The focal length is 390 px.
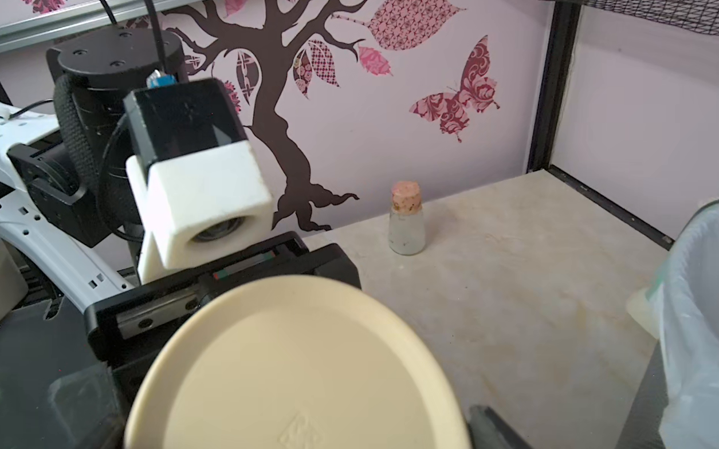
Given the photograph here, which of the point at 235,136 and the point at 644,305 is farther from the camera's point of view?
the point at 644,305

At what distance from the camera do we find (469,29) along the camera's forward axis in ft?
2.323

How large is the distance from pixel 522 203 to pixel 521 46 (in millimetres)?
270

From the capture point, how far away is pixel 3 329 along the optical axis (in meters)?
0.613

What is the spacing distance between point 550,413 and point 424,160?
475 millimetres

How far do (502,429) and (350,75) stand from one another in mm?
658

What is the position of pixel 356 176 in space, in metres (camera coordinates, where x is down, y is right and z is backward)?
(-0.093, -0.013, -0.790)

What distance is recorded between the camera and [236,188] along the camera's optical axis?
0.338 feet

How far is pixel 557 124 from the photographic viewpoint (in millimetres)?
839

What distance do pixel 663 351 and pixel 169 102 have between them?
0.275m

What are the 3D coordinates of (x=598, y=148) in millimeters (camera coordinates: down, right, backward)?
(-130, 422, -771)

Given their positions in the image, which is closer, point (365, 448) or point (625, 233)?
point (365, 448)

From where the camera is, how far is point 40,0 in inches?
18.28

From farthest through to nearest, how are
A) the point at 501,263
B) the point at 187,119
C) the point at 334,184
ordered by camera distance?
the point at 334,184
the point at 501,263
the point at 187,119

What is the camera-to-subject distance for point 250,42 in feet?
1.954

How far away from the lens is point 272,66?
62.7cm

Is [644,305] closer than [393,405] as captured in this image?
No

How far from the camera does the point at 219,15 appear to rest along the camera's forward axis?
56.0cm

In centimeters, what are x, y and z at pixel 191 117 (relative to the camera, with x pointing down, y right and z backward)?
(-3.0, -5.0, -10.6)

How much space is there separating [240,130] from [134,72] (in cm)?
9.3

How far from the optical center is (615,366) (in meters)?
0.526

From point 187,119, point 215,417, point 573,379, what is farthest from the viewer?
point 573,379
